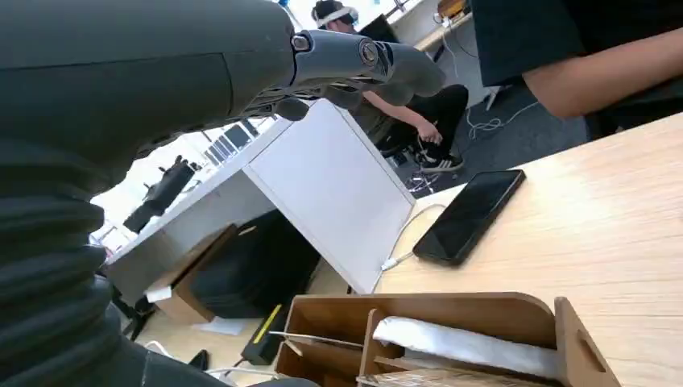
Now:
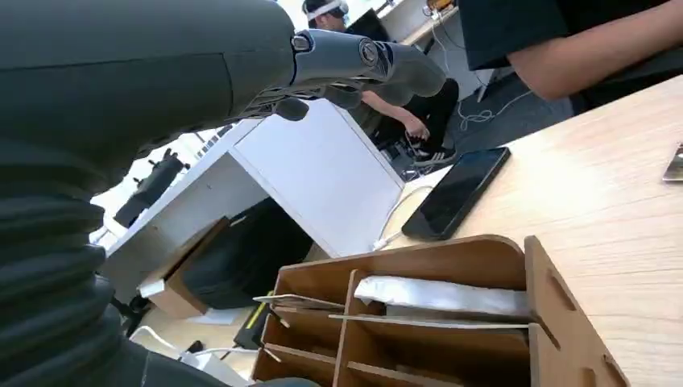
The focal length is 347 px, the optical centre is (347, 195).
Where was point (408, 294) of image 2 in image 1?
[430, 342]
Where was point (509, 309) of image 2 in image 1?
[536, 368]
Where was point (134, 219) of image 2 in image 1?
[144, 225]
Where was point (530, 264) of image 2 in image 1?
[561, 327]
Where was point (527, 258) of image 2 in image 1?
[557, 320]
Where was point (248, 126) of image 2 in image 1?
[263, 144]
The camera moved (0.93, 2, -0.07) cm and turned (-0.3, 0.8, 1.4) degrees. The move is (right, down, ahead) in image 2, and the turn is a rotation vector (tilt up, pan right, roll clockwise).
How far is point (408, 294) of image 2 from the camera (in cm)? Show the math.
In image 1: (430, 342)
Lens distortion: small
With the camera's turn undone = (430, 342) rotated by (0.3, -0.8, -1.4) degrees = (428, 337)
Shift in y = 337 - 294 = 43 px
Pixels from centre = 337 - 195 = 142 px
Depth = (focal length * move down - pixels from centre * move ahead) / shift = (347 * 2 - 142 * (-0.07)) / 43 = (694 - (-9.94)) / 43 = 703.94 / 43 = 16.4 cm
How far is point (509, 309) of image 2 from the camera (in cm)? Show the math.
In image 1: (536, 368)
Lens distortion: small
With the camera's turn undone = (536, 368) rotated by (0.3, -0.8, -1.4) degrees = (533, 360)
Shift in y = 360 - 309 = 51 px
Pixels from centre = 360 - 195 = 165 px
Depth = (focal length * move down - pixels from centre * move ahead) / shift = (347 * 2 - 165 * (-0.07)) / 51 = (694 - (-11.55)) / 51 = 705.55 / 51 = 13.8 cm
